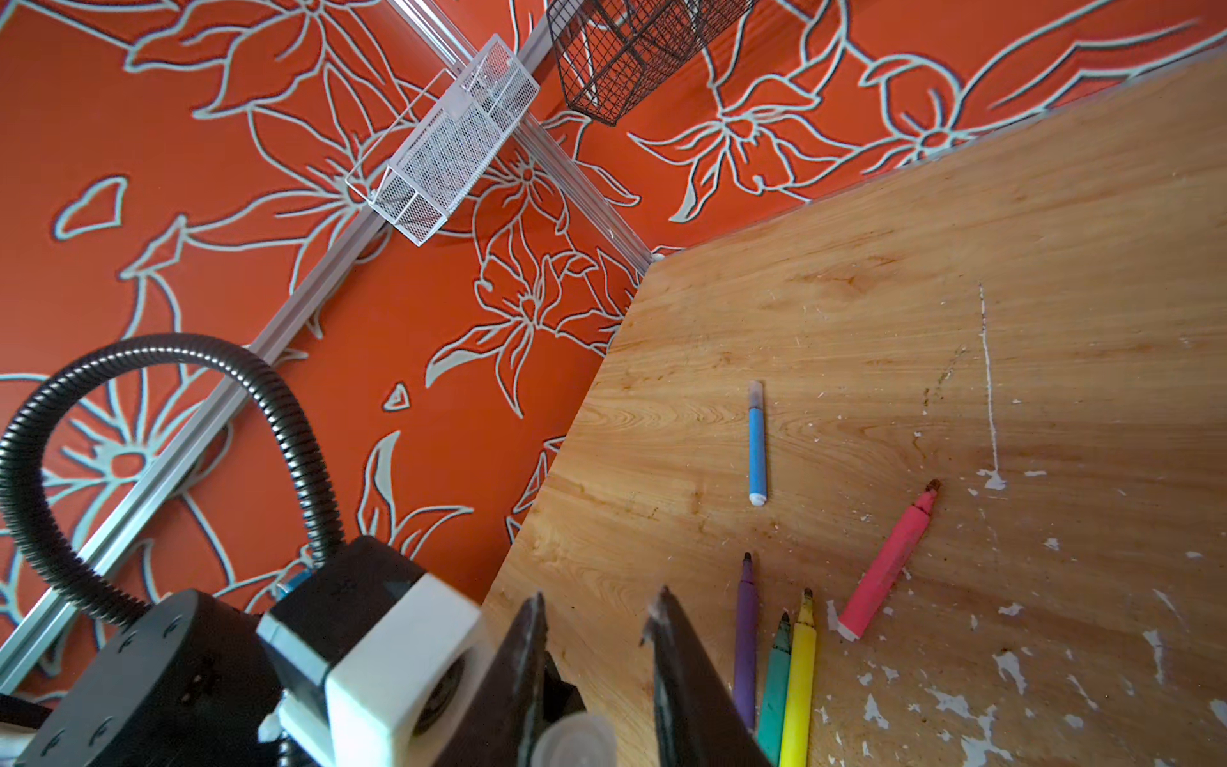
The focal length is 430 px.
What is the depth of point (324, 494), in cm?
13.5
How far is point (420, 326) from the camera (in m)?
0.662
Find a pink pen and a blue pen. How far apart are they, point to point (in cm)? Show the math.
Pink pen: at (871, 592), depth ≈ 29.6 cm
Blue pen: at (756, 385), depth ≈ 48.4 cm
Difference across the image ≈ 12.9 cm
Depth difference = 48.4 − 29.6 = 18.8 cm
Total distance = √(difference across the image² + depth difference²) = √(12.9² + 18.8²) = 22.8 cm
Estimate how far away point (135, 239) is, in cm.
48.9
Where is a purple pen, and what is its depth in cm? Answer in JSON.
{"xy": [748, 595], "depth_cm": 35.8}
